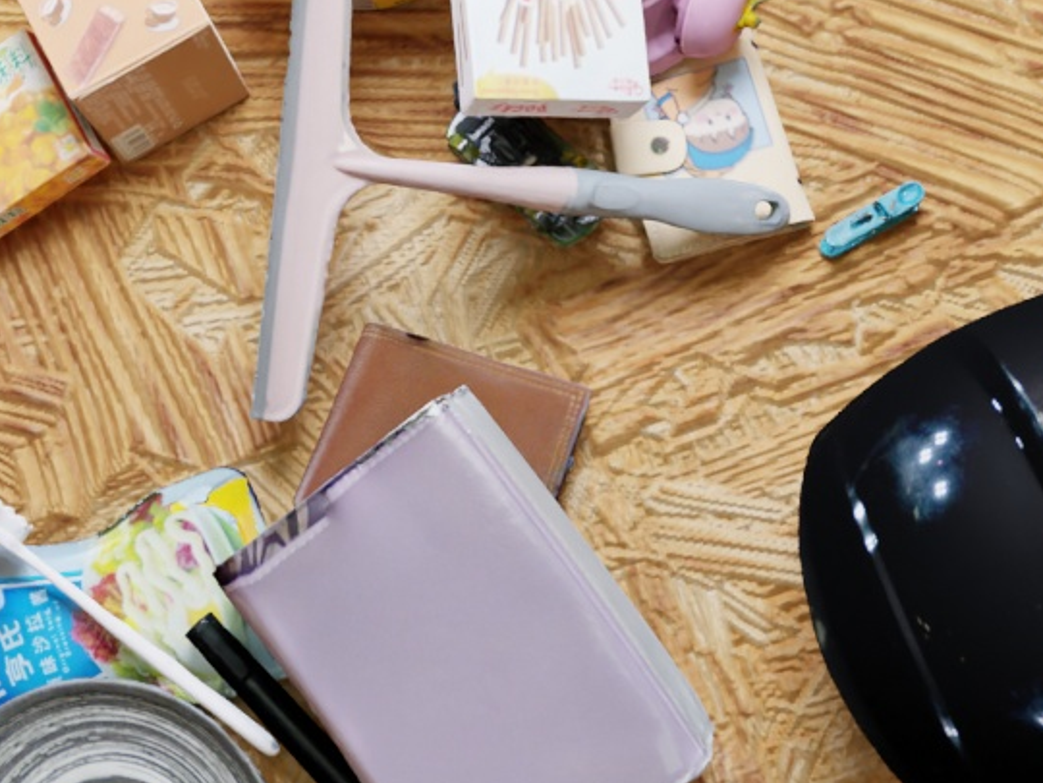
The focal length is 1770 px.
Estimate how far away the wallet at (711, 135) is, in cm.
88.0
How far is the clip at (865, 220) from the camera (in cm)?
86.4
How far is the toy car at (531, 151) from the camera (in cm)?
87.7
